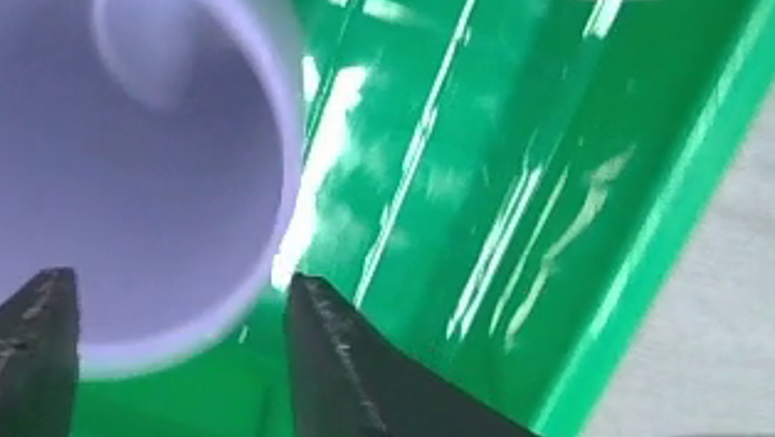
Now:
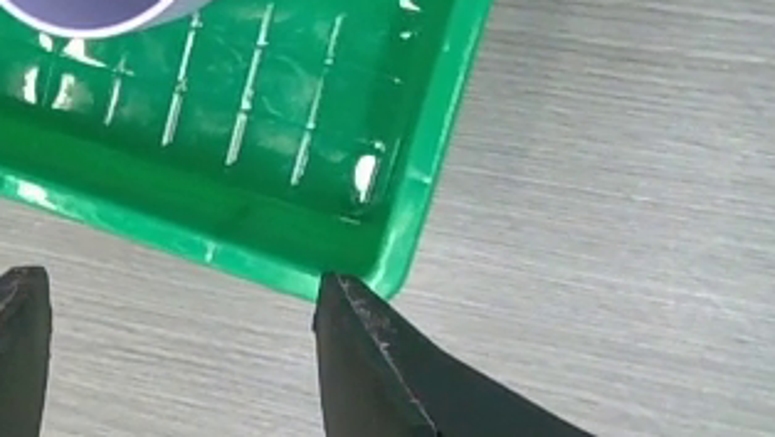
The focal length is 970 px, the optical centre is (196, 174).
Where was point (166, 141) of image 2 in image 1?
hidden
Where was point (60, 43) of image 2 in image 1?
hidden
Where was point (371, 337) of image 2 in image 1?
on the gripper
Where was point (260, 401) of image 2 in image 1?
out of view
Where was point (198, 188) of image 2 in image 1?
[202, 363]
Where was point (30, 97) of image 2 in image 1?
out of view
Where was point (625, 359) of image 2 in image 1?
out of view
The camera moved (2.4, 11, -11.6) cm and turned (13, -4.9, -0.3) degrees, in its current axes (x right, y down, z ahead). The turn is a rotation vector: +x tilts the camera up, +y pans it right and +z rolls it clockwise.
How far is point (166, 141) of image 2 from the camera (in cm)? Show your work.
In image 1: hidden, so can't triangulate
Depth ≈ 38.8 cm
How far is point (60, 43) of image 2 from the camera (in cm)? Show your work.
In image 1: hidden, so can't triangulate
Depth ≈ 39.4 cm
